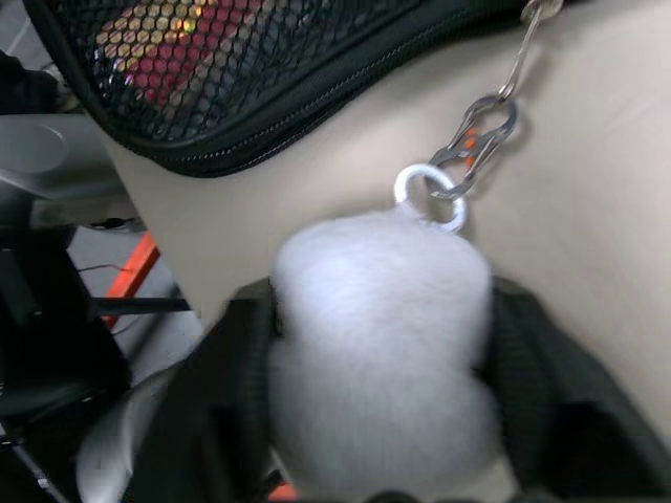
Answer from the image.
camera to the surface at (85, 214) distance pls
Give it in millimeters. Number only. 361
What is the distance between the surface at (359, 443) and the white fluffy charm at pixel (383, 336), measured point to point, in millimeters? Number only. 19
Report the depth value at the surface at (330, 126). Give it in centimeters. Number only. 13.0
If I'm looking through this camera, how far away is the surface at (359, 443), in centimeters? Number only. 7.2
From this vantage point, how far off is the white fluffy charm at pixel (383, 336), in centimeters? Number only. 7.5
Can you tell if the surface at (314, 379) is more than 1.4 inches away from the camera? Yep.
